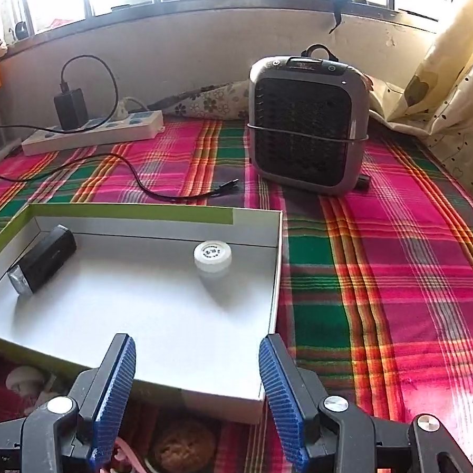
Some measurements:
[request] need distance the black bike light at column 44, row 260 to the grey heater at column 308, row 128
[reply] Around 0.258 m.
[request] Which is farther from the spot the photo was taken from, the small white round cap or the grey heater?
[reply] The grey heater lies farther out.
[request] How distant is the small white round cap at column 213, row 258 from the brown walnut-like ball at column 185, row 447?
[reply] I get 0.130 m.
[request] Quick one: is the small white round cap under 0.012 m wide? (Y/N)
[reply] N
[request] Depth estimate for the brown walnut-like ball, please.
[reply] It's 0.131 m away.
